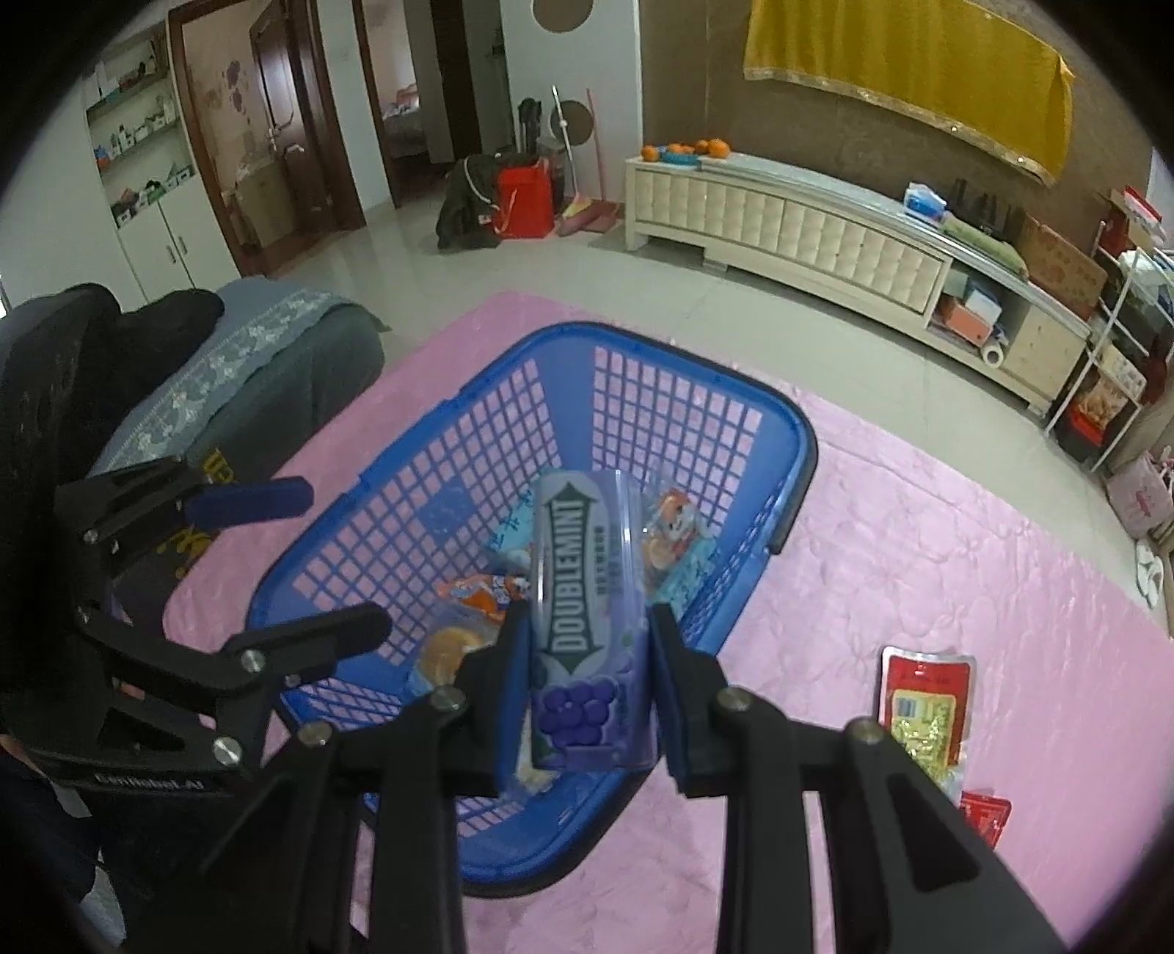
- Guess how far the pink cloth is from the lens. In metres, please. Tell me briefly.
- Close to 0.290 m.
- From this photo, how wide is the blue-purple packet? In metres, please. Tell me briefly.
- roughly 0.027 m
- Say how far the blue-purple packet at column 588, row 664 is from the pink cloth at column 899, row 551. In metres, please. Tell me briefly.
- Straight line: 0.309 m.
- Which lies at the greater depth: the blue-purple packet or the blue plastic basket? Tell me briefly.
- The blue plastic basket is the farther one.
